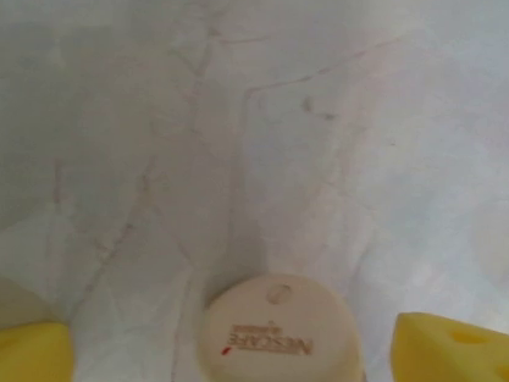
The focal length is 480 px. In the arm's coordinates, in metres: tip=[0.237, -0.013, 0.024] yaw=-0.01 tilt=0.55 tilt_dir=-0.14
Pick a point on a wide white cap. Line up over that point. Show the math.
Wide white cap: at (280, 356)
Where the gripper would land: (226, 337)
Offset right in the picture ≈ 0.002 m
Offset up in the picture ≈ 0.007 m, ignoring height (the point only appears below the landing spot because of the viewpoint)
Picture right, in the arm's axes = (cos(yaw), sin(yaw)) = (cos(-0.01), sin(-0.01)) = (1.000, -0.010)
Picture up, in the arm's axes = (-sin(yaw), cos(yaw)) = (0.010, 1.000)
Move = offset right × picture right + offset up × picture up = 0.002 × (1.000, -0.010) + 0.007 × (0.010, 1.000) = (0.002, 0.007) m
Goal = tip + move = (0.237, -0.013) + (0.002, 0.007) = (0.239, -0.006) m
Length of the move = √(0.002² + 0.007²) = 0.007 m
Lined up before moving (within 0.02 m)? 0.007 < 0.02, so yes
